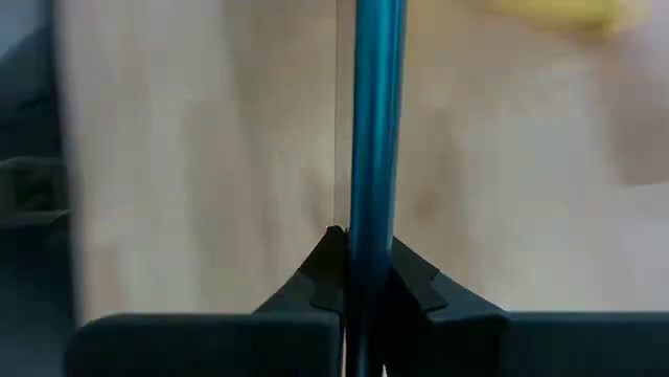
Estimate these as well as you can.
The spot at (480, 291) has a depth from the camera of 20.8 cm.
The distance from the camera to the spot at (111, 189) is 29.3 cm.
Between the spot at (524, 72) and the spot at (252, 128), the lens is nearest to the spot at (524, 72).
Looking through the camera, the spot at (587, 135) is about 19.7 cm away.
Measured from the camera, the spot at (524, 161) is 20.6 cm away.
